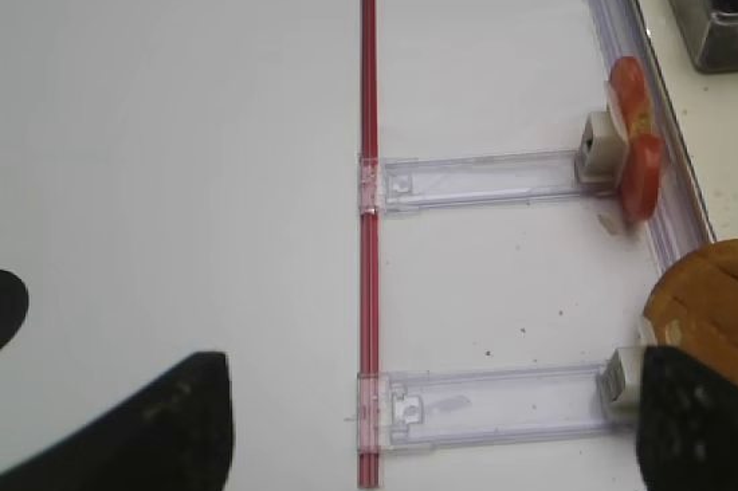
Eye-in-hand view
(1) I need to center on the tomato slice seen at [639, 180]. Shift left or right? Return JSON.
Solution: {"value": "right"}
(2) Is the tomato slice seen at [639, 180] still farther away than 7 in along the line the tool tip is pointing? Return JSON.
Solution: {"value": true}
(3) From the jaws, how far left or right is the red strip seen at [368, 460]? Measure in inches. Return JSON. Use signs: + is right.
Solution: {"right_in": -1.2}
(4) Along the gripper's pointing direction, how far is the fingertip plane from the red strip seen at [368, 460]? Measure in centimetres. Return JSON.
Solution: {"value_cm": 15.6}
